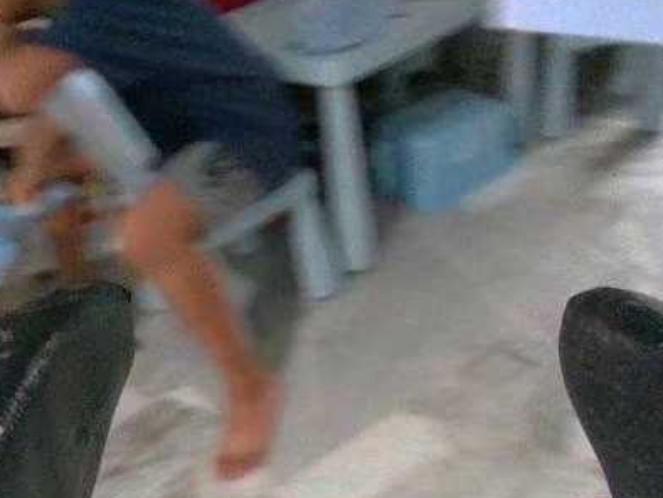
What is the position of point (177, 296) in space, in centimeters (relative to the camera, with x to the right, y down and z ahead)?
(-21.7, 6.7, 95.9)

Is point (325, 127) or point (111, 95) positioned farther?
point (325, 127)

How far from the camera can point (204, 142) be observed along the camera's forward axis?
1.05 metres

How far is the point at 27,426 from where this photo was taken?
64 millimetres

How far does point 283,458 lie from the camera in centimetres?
103.9

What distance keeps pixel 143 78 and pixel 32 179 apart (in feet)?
0.83

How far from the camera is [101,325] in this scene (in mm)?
84

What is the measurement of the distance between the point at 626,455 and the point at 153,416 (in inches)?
44.98

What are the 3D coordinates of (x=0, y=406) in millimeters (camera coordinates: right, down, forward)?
(-31, 15, 62)

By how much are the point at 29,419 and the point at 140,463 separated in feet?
3.56

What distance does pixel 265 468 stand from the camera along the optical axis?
3.372 feet

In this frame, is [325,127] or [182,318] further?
[325,127]

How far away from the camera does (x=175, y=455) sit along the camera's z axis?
3.515 feet

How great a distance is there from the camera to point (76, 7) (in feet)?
2.94

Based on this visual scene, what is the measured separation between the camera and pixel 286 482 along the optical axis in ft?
3.29

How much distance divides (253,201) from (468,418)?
18.96 inches

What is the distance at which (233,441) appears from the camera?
103.6cm

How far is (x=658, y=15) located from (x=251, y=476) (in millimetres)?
815

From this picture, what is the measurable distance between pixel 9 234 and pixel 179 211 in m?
0.29

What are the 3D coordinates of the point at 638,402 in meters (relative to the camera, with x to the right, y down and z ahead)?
(0.036, 0.018, 0.082)
